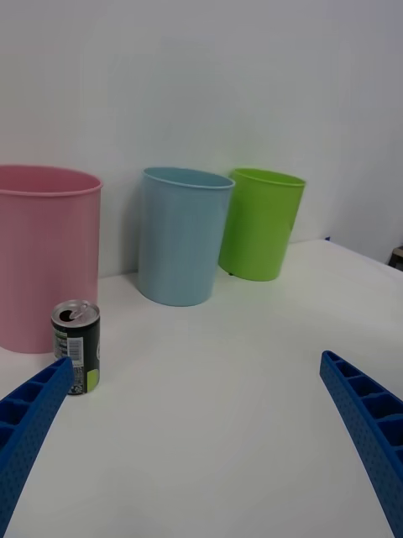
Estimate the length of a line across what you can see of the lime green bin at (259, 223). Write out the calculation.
True size ≈ 26.9 cm
Opposite edges: (254, 281), (268, 171)
Apparent size = √((268 - 254)² + (281 - 171)²) = 111 px
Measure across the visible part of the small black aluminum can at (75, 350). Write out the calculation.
True size ≈ 11.3 cm
Opposite edges: (75, 300), (75, 395)
Apparent size = 395 - 300 = 95 px
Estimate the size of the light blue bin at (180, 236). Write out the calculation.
True size ≈ 26.6 cm
Opposite edges: (163, 304), (190, 170)
Apparent size = √((190 - 163)² + (304 - 170)²) = 137 px
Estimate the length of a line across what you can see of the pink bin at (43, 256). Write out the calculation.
True size ≈ 26.6 cm
Opposite edges: (51, 166), (51, 351)
Apparent size = 351 - 166 = 185 px
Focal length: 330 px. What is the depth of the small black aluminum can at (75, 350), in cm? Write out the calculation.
Depth = focal length · true size / apparent size = 330 · 11.3 / 95 = 39.3 cm
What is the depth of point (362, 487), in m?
0.33
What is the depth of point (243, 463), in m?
0.34
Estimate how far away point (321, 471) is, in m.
0.34
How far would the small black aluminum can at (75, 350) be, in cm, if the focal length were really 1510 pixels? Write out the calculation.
Depth = focal length · true size / apparent size = 1510 · 11.3 / 95 = 179.6 cm
